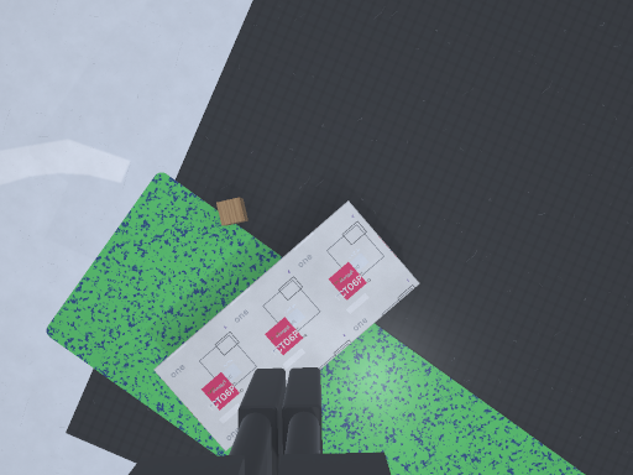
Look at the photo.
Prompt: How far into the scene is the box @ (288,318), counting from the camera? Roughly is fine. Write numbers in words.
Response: Forty-one centimetres

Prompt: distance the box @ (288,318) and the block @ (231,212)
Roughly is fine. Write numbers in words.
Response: Twelve centimetres

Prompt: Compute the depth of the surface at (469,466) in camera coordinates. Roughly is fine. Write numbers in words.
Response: Forty-eight centimetres

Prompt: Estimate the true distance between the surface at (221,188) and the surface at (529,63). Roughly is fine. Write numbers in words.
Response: Thirty-six centimetres

